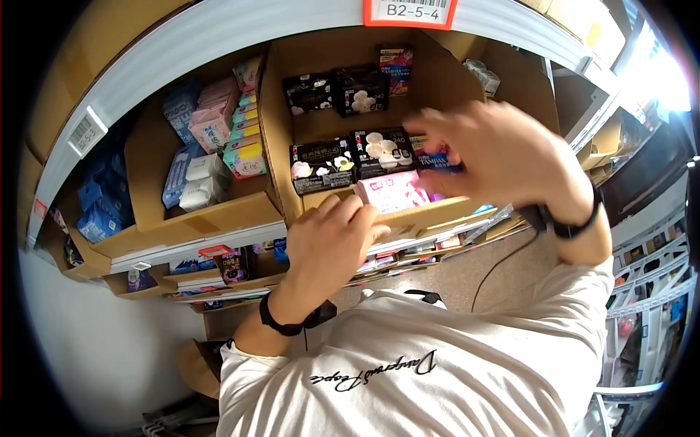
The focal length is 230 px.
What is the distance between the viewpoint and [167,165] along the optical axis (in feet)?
1.201

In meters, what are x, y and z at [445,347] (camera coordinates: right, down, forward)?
(0.092, 0.145, 0.204)

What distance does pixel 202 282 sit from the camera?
64.7cm

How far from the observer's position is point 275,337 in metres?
0.303

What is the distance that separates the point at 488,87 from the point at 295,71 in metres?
0.544

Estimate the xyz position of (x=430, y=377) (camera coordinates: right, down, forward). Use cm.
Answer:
(6.7, 15.8, 17.1)

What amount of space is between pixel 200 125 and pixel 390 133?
15.27 inches

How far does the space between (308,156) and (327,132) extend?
0.429 ft

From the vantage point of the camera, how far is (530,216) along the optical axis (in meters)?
0.204

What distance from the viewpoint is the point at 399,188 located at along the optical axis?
0.351m

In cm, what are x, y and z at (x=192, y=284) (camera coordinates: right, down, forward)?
(-64.3, 26.1, 64.6)

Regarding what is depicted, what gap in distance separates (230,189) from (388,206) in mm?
310

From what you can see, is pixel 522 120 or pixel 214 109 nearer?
pixel 522 120

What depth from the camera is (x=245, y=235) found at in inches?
14.98

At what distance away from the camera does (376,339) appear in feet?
0.913

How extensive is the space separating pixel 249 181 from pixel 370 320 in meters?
0.347

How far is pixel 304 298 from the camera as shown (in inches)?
9.50

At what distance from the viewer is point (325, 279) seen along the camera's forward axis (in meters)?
0.233

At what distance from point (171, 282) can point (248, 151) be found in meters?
0.718

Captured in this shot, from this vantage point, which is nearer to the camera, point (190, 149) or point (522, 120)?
point (522, 120)
